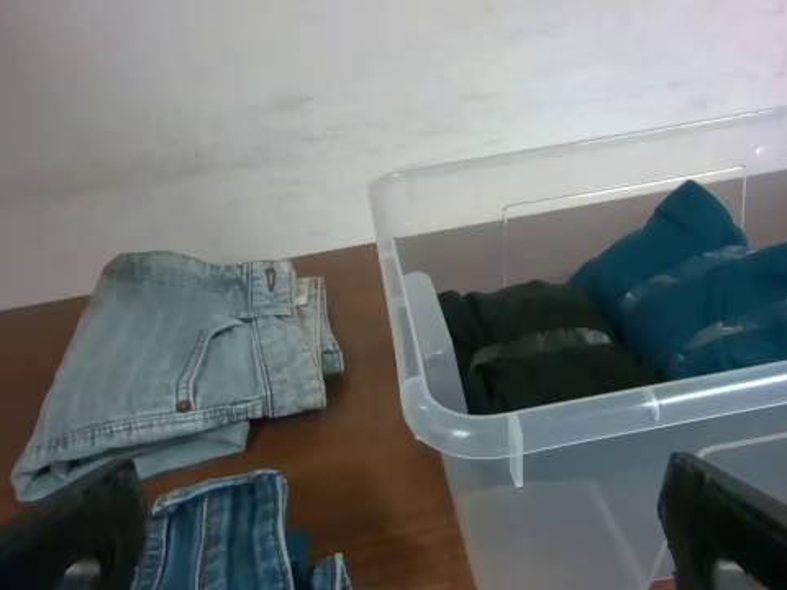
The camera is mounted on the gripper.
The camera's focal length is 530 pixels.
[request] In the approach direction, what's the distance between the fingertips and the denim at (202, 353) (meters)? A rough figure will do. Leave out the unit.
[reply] 0.26
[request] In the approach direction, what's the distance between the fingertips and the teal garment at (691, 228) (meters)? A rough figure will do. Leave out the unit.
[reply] 0.27
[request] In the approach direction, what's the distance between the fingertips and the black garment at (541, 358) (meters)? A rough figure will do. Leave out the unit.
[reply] 0.19
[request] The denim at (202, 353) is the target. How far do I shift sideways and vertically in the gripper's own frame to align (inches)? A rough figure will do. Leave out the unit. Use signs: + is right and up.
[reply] [-6, -5]
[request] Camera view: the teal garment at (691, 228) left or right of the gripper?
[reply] right
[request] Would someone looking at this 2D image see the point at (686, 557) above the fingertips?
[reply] no
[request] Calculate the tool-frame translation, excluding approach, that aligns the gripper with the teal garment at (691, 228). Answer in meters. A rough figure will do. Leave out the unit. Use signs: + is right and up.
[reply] [0.19, -0.04]
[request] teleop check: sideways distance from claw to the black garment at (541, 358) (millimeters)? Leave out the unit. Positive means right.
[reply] 79
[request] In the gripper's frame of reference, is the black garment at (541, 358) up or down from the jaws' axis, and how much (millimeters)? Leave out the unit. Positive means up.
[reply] -97
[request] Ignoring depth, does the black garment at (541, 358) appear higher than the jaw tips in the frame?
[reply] yes
